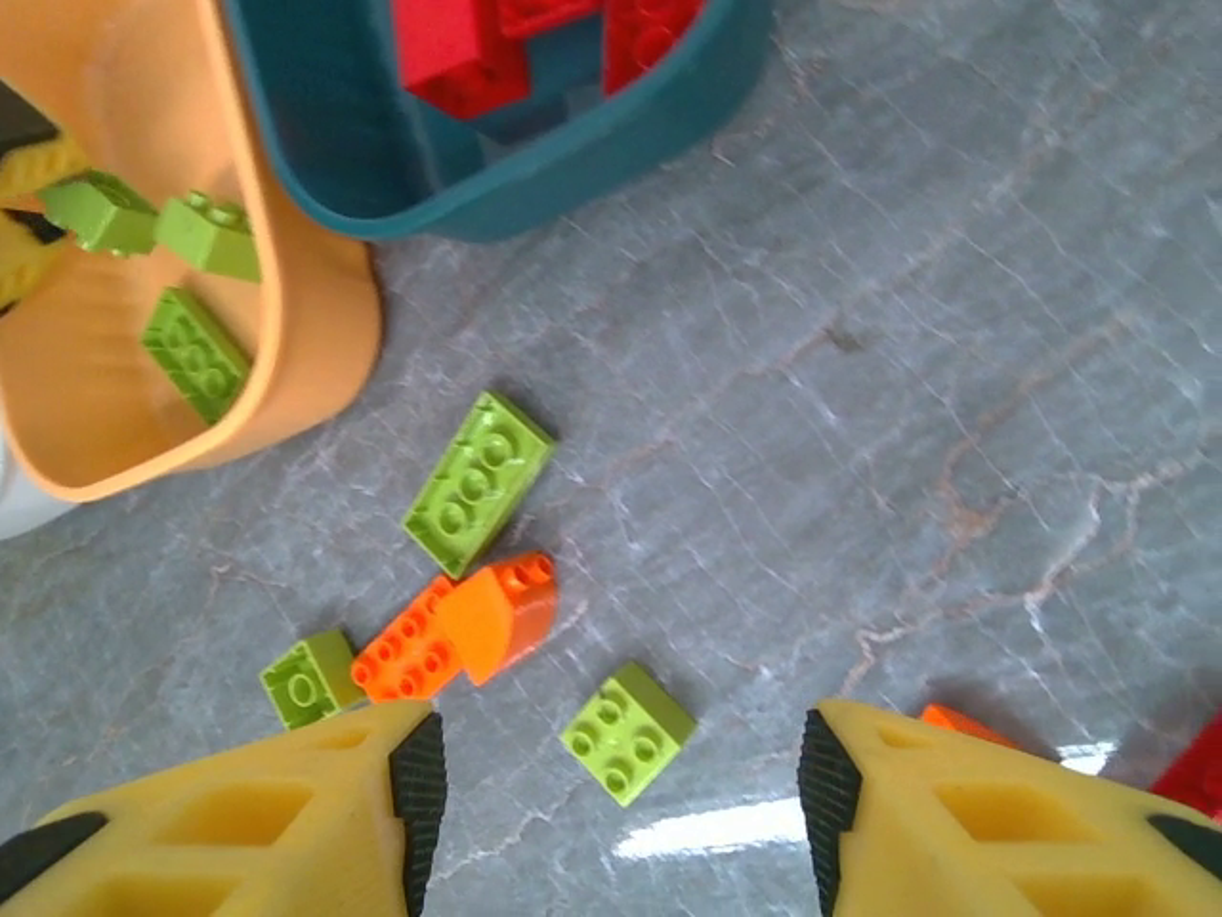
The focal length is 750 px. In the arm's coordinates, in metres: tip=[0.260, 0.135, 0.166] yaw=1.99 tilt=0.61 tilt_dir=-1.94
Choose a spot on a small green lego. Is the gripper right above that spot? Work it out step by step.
Small green lego: pixel (627, 732)
Where the gripper would land: (839, 550)
Error right in the image ≈ -0.063 m
Error up in the image ≈ -0.061 m
Image right, in the arm's axes = (cos(yaw), sin(yaw)) = (cos(1.99), sin(1.99)) = (-0.407, 0.913)
Image up, in the arm's axes = (-sin(yaw), cos(yaw)) = (-0.913, -0.407)
Move = error right · image right + error up · image up = -0.063 · (-0.407, 0.913) + (-0.061) · (-0.913, -0.407) = (0.081, -0.033) m
Target = tip + move = (0.260, 0.135) + (0.081, -0.033) = (0.341, 0.102) m
Length of the move = √(0.081² + (-0.033)²) = 0.087 m
Lined up (within 0.02 m)? 0.087 ≥ 0.02, so no
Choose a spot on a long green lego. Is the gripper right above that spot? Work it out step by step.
Long green lego: pixel (478, 482)
Where the gripper would land: (839, 550)
Error right in the image ≈ -0.127 m
Error up in the image ≈ 0.018 m
Image right, in the arm's axes = (cos(yaw), sin(yaw)) = (cos(1.99), sin(1.99)) = (-0.407, 0.913)
Image up, in the arm's axes = (-sin(yaw), cos(yaw)) = (-0.913, -0.407)
Move = error right · image right + error up · image up = -0.127 · (-0.407, 0.913) + 0.018 · (-0.913, -0.407) = (0.035, -0.123) m
Target = tip + move = (0.260, 0.135) + (0.035, -0.123) = (0.295, 0.012) m
Length of the move = √(0.035² + (-0.123)²) = 0.128 m
Lined up (within 0.02 m)? 0.128 ≥ 0.02, so no
